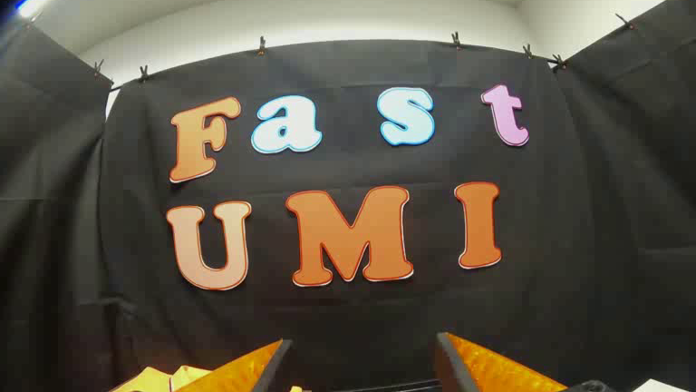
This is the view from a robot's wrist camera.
From where the picture was taken, the surface at (307, 350) is about 31.7 inches away.
Of the surface at (300, 188) and the surface at (344, 38), the one nearer the lens is the surface at (300, 188).
Between the surface at (183, 308) and the surface at (368, 78), the one lying at greater depth is the surface at (368, 78).
The distance from the camera to the surface at (344, 73) comes out to 39.5 inches.
Measured point to point, the surface at (344, 38) and the surface at (307, 350) are 54.5 inches apart.
